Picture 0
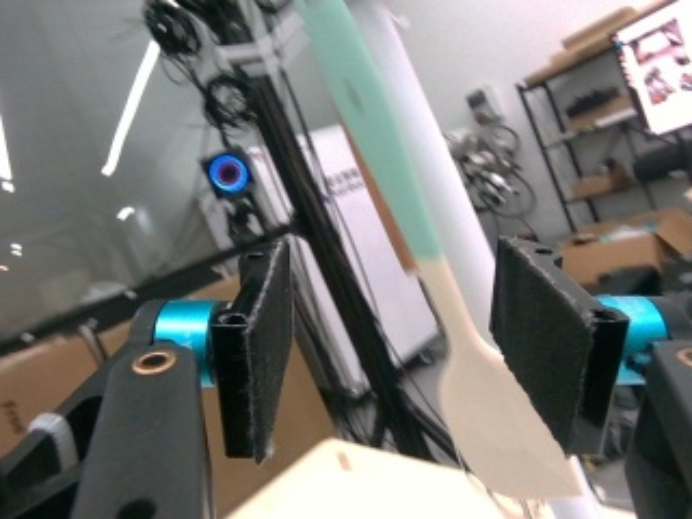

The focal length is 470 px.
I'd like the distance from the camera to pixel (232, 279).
Estimated at 2.15 m.
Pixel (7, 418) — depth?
Roughly 1.62 m from the viewpoint.
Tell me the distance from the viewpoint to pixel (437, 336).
Around 2.71 m.
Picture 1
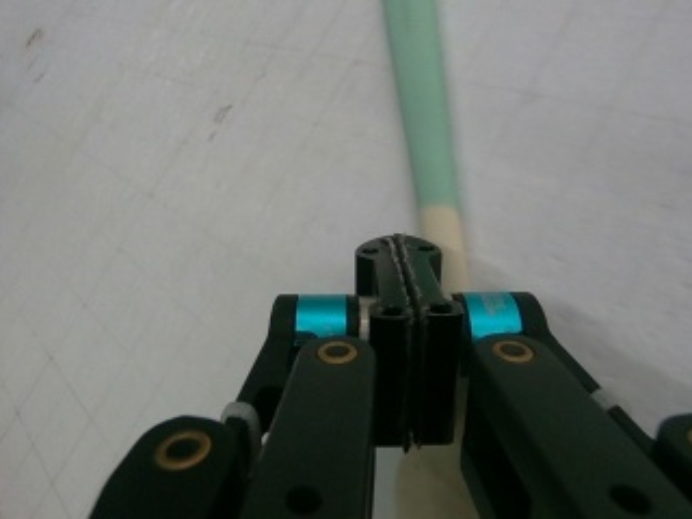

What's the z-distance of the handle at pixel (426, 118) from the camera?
It's about 0.13 m away.
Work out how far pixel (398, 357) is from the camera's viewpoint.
Roughly 0.07 m.
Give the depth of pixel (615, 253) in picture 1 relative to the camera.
Estimated at 0.09 m.
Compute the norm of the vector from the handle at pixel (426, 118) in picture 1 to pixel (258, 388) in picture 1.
Somewhere around 0.09 m.
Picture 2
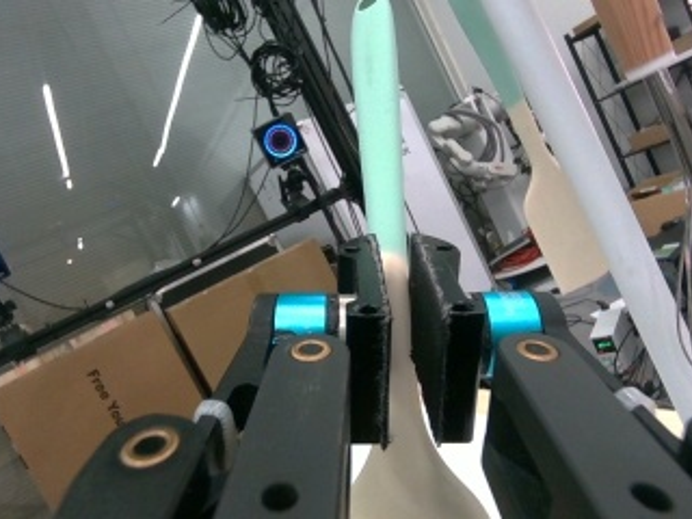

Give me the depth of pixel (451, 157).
Estimated at 2.83 m.
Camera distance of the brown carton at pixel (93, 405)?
1.76 m.
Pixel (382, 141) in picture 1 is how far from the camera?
I'd estimate 0.13 m.
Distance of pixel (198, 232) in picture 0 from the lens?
Maybe 2.83 m.
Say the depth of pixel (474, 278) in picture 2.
Approximately 2.66 m.
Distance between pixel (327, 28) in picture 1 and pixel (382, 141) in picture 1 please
Best guess: 0.06 m.
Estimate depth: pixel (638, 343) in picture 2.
I'd estimate 1.63 m.
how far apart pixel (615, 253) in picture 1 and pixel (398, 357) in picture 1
Just about 0.05 m.
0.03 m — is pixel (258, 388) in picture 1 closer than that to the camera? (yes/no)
no
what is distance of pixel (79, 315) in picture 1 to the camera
It's roughly 0.18 m from the lens.
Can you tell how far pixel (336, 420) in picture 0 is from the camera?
Depth: 2.30 m.
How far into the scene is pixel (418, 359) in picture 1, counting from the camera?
Pixel (418, 359) in picture 1 sits about 0.07 m away.
